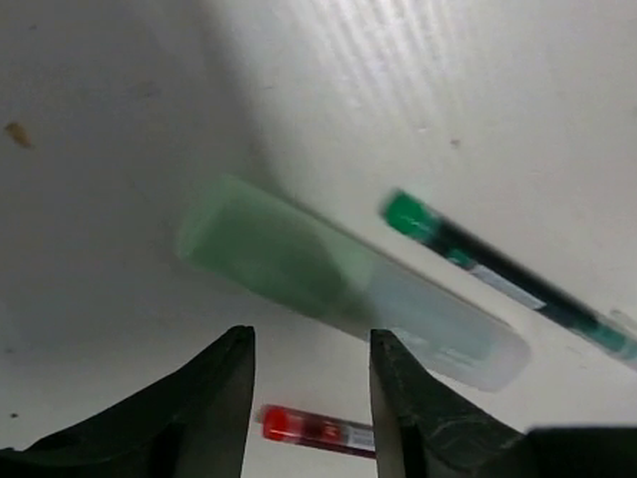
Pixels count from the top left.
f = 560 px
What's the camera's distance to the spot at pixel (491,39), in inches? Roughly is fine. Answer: Somewhere near 5 inches.
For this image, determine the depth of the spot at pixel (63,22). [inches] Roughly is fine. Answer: Estimated at 4 inches.
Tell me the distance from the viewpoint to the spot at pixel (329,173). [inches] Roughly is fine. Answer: The depth is 6 inches.
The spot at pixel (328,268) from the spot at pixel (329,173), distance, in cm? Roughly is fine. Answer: Estimated: 3 centimeters.
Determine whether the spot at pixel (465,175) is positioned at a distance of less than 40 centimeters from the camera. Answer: yep
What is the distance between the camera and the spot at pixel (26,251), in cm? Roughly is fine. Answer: That's 14 centimeters.
